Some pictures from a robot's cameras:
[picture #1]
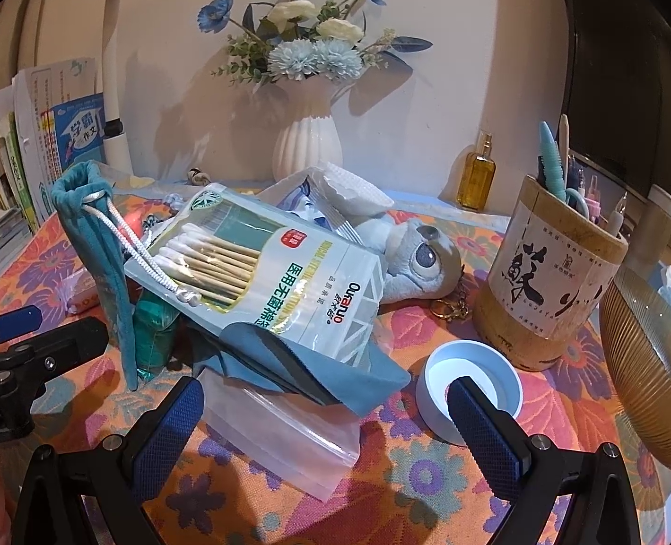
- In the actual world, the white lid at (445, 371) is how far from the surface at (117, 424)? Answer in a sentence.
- The direct distance between the white lid at (445, 371) and the surface at (117, 424) works out to 20.8 centimeters.
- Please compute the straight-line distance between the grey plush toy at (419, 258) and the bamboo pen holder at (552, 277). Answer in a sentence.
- Measured point to point, the grey plush toy at (419, 258) and the bamboo pen holder at (552, 277) are 9.8 centimeters apart.
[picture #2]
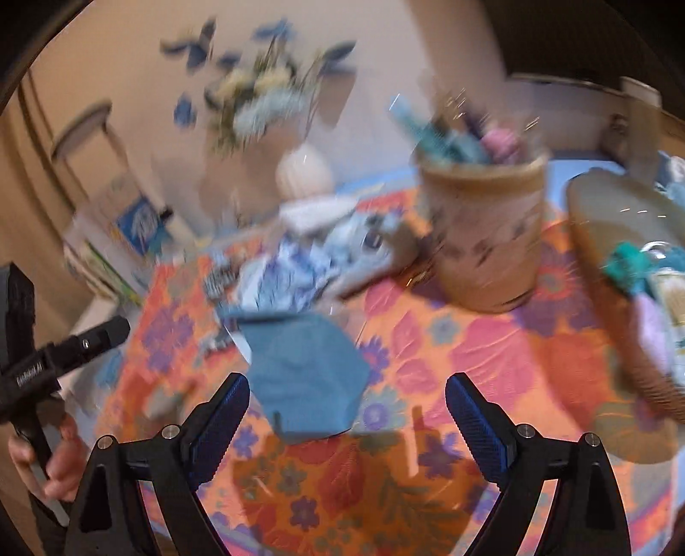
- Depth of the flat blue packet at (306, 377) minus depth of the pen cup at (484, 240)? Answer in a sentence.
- The range offset of the flat blue packet at (306, 377) beyond the pen cup at (484, 240) is 4.4 centimeters.
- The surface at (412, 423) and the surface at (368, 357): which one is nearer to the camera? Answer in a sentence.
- In the comparison between the surface at (412, 423) and the surface at (368, 357), the closer to the camera is the surface at (412, 423).
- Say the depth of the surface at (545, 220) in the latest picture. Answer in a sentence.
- The estimated depth of the surface at (545, 220) in the latest picture from the camera is 23.2 centimeters.
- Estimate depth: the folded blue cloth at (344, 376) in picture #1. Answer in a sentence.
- Relative to the camera, the folded blue cloth at (344, 376) in picture #1 sits at a depth of 11.1 centimeters.
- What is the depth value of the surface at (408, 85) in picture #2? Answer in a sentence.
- The estimated depth of the surface at (408, 85) in picture #2 from the camera is 32.1 centimeters.
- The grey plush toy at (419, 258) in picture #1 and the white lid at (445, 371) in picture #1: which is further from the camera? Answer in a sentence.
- Of the grey plush toy at (419, 258) in picture #1 and the white lid at (445, 371) in picture #1, the one farther from the camera is the grey plush toy.
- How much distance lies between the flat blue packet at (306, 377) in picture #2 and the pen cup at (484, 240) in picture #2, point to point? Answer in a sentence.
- The actual distance between the flat blue packet at (306, 377) in picture #2 and the pen cup at (484, 240) in picture #2 is close to 15.6 centimeters.
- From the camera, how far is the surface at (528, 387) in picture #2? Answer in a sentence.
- The distance between the lens and the surface at (528, 387) in picture #2 is 14.5 centimeters.
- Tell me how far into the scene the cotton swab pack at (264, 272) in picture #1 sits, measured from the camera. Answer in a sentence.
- From where the picture was taken, the cotton swab pack at (264, 272) in picture #1 is about 14.9 centimeters away.
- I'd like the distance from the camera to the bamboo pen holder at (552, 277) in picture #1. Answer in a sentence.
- Looking through the camera, the bamboo pen holder at (552, 277) in picture #1 is about 14.6 centimeters away.
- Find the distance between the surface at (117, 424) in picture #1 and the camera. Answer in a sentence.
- The surface at (117, 424) in picture #1 lies at roughly 11.8 centimeters from the camera.
